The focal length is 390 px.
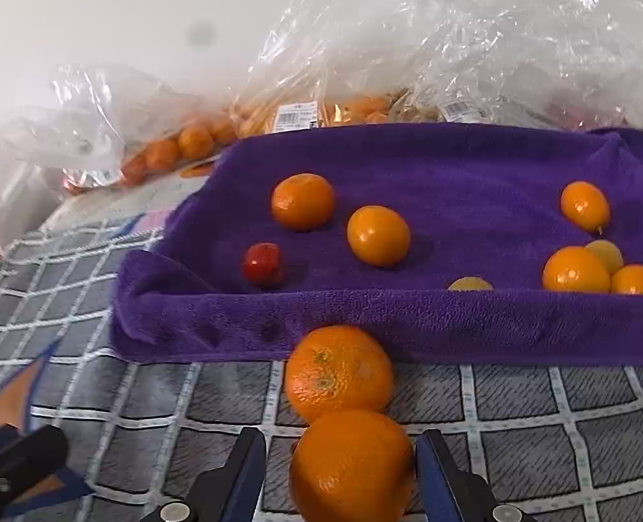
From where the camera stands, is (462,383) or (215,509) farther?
(462,383)

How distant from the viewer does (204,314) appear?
16.3cm

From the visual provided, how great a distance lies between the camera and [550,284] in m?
0.16

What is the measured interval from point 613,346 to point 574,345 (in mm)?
21

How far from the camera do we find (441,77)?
12.79 inches

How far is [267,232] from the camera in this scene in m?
0.25

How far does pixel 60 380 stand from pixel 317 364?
0.16 meters

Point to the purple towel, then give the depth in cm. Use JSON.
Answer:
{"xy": [461, 191], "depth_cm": 26.5}

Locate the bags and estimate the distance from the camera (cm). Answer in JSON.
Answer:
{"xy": [461, 31], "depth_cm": 31.2}

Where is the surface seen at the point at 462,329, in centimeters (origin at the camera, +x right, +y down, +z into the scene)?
(5.5, 2.6, 14.5)

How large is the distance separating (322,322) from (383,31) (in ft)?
1.10

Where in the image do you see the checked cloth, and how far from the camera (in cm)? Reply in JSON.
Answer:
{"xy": [589, 415], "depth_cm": 12.7}

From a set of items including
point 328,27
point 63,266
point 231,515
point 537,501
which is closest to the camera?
point 231,515

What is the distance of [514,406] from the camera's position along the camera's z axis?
141mm

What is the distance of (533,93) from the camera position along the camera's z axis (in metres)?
0.30

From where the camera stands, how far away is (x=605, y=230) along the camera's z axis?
0.21 metres

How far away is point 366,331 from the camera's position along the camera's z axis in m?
0.15

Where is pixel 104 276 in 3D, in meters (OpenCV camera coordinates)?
(-0.163, 0.005, 0.266)

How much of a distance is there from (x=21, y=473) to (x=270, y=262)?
0.15 m

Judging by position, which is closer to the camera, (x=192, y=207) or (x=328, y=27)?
(x=192, y=207)
